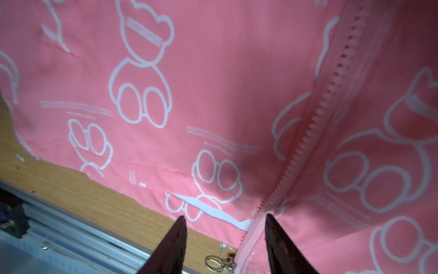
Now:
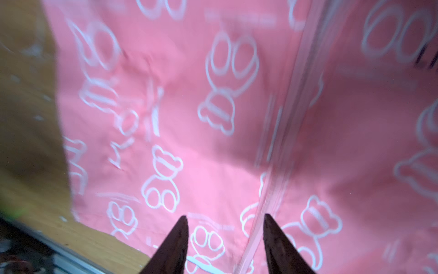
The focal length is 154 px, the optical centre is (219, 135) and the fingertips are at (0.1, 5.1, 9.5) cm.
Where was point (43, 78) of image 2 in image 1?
out of view
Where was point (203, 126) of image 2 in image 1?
out of view
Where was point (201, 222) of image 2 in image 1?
[207, 143]
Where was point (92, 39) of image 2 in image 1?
out of view
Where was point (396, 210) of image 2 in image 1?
out of view
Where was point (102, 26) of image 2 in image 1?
out of view
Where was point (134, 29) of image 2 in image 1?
out of view
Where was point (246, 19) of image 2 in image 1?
out of view
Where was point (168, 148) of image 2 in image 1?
out of view
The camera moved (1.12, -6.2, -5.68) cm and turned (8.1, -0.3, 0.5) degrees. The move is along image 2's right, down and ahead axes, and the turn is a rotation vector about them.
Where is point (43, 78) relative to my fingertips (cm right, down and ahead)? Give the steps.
Same point in image 1: out of view, so can't triangulate
Depth: about 16.6 cm
Right of the camera: about -19.2 cm
Down from the camera: about -5.8 cm
From the fingertips = (right, down, depth) - fingertips = (-19.2, -5.8, 16.6) - (0.1, 5.1, 9.5) = (-19.3, -10.9, 7.1) cm
Between the fingers? no
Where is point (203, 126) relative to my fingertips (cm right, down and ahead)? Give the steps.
Same point in image 1: out of view, so can't triangulate
Depth: about 12.9 cm
Right of the camera = (x - centre x) * depth / focal length = (203 - 219) * 12.9 / 154 = -1.3 cm
Down from the camera = (y - centre y) * depth / focal length = (126 - 135) * 12.9 / 154 = -0.8 cm
From the fingertips = (right, down, depth) - fingertips = (-1.3, -0.8, 12.9) - (0.1, 5.1, 9.5) = (-1.4, -5.9, 3.4) cm
Between the fingers? no
